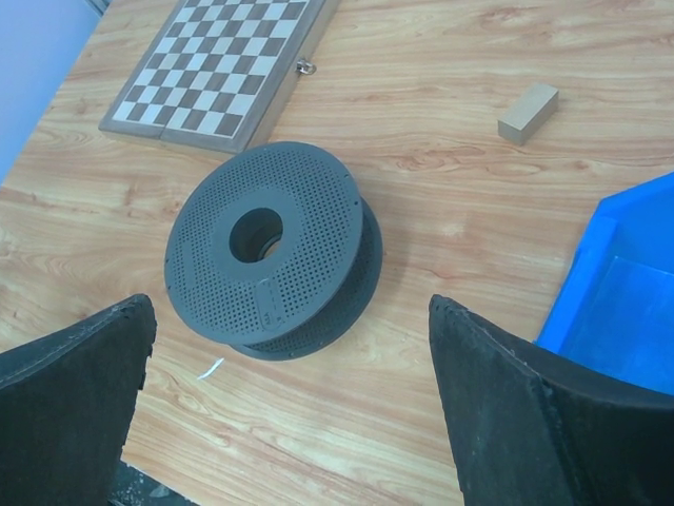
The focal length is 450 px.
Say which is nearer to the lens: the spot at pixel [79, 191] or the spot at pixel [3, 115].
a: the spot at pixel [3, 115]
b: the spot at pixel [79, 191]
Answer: b
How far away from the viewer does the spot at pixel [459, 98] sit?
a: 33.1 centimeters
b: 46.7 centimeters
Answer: b
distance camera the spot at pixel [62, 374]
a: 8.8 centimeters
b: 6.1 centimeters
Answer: a
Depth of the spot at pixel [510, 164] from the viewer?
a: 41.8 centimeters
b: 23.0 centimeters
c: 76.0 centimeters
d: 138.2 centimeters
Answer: a
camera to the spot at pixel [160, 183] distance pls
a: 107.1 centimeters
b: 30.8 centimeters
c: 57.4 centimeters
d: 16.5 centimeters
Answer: c
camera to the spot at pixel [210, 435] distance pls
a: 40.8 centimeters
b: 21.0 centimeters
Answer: a
